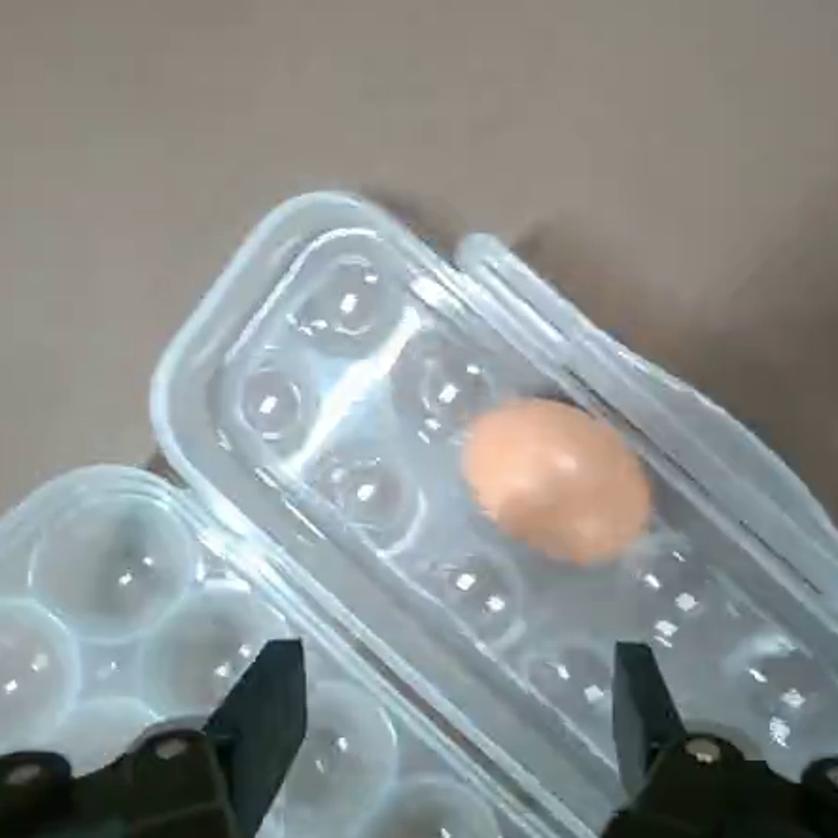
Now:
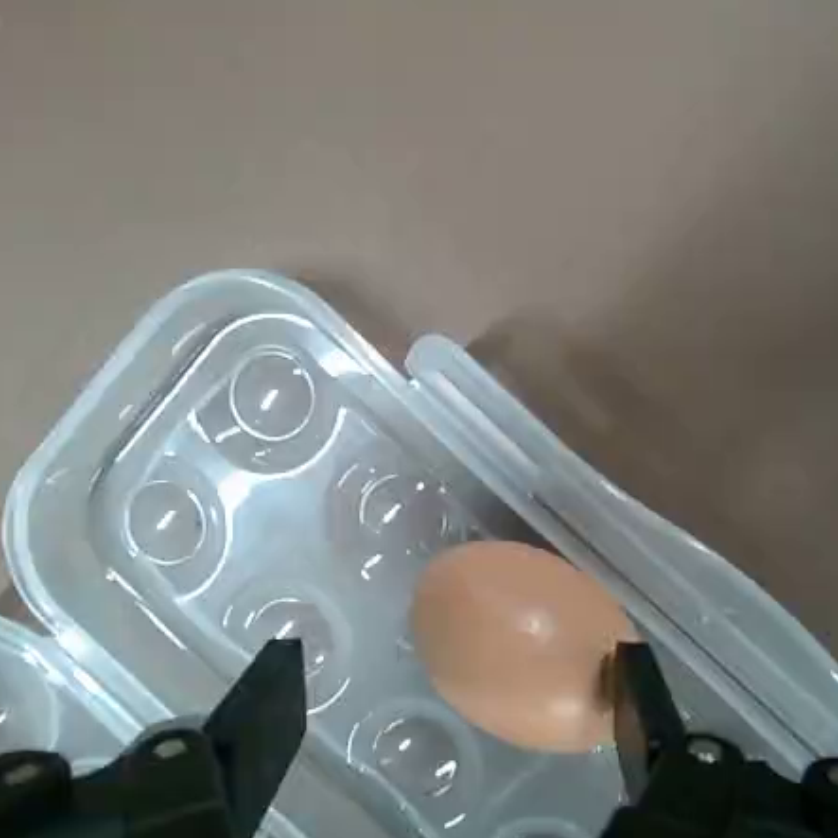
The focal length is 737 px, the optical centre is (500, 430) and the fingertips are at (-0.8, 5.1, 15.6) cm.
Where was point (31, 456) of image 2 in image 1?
[166, 350]
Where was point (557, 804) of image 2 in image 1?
[588, 625]
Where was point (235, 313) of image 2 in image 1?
[320, 229]
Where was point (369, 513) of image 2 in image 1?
[431, 390]
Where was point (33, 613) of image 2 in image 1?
[174, 476]
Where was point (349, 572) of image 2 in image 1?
[415, 438]
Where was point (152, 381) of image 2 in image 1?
[257, 287]
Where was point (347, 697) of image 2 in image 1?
[416, 541]
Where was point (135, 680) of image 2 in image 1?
[257, 530]
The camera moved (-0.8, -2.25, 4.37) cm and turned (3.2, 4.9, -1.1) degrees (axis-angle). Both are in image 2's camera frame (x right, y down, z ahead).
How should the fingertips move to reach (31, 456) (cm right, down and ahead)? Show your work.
Same point in image 1: (166, 350)
Lens distortion: small
Without the rotation = (166, 350) rotated by (-3.2, -4.9, 1.1) degrees = (90, 382)
Shift in y = 382 - 456 = -74 px
Pixels from centre = 382 - 430 = -48 px
Depth = (focal length · move down - pixels from centre · move ahead) / shift = (737 · (-2.25) - (-48) · 4.37) / (-74) = (-1658.25 - (-209.76)) / (-74) = -1448.49 / (-74) = 19.6 cm
Right of the camera = (x - centre x) · depth / focal length = (31 - 500) · 19.6 / 737 = -12.5 cm
Down from the camera = (y - centre y) · depth / focal length = (456 - 430) · 19.6 / 737 = 0.7 cm
Offset = (right, down, depth) - fingertips = (-12.5, 0.7, 19.6) - (-0.8, 5.1, 15.6) = (-11.7, -4.4, 4.0) cm
Between the fingers? no
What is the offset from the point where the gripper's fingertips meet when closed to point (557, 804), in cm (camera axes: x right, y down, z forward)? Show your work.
Same point in image 1: (588, 625)
Lens distortion: small
Without the rotation = (588, 625) rotated by (-3.2, -4.9, 1.1) degrees = (521, 669)
Shift in y = 669 - 804 = -135 px
Pixels from centre = 669 - 430 = 239 px
Depth = (focal length · move down - pixels from centre · move ahead) / shift = (737 · (-2.25) - 239 · 4.37) / (-135) = (-1658.25 - 1044.43) / (-135) = -2702.68 / (-135) = 20.0 cm
Right of the camera ≈ 1.5 cm
Down from the camera ≈ 10.3 cm
Offset = (right, down, depth) - fingertips = (1.5, 10.3, 20.0) - (-0.8, 5.1, 15.6) = (2.3, 5.2, 4.4) cm
Between the fingers? no
